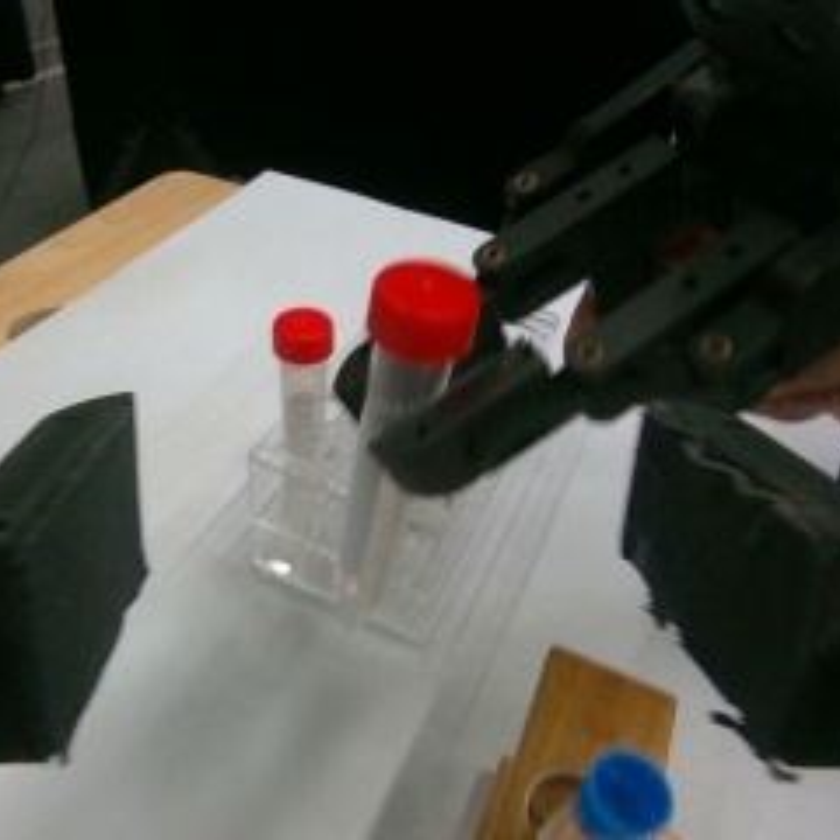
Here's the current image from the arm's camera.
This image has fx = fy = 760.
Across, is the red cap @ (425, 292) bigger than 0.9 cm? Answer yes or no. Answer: Yes.
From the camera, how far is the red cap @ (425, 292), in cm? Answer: 14.6 cm.
